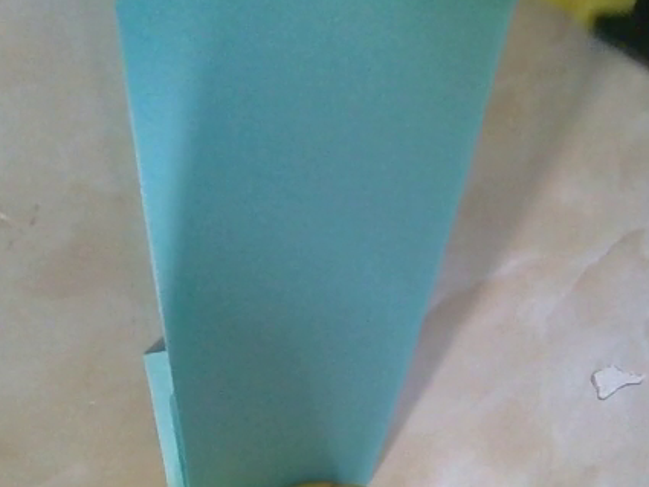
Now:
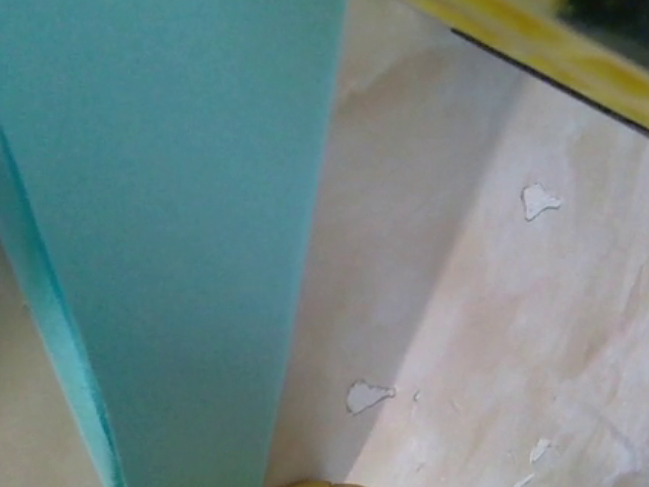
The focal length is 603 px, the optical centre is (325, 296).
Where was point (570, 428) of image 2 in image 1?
out of view
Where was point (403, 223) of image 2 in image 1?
[457, 420]
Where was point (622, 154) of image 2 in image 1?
out of view
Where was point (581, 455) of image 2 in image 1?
out of view
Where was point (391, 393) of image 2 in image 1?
out of view
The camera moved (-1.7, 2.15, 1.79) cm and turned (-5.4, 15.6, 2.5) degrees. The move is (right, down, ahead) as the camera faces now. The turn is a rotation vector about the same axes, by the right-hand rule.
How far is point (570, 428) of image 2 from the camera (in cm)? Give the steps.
In image 1: out of view, so can't triangulate
Depth: about 16.7 cm
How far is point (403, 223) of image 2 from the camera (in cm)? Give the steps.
In image 1: (457, 420)
Lens distortion: small
With the camera's turn undone = (457, 420) rotated by (5.4, -15.6, -2.5) degrees = (294, 357)
Disparity in y = 357 - 223 = 134 px
Pixels from centre = 357 - 296 = 61 px
Depth = (focal length * move down - pixels from centre * move ahead) / disparity = (603 * 2.15 - 61 * 1.79) / 134 = (1296.45 - 109.19) / 134 = 1187.26 / 134 = 8.9 cm
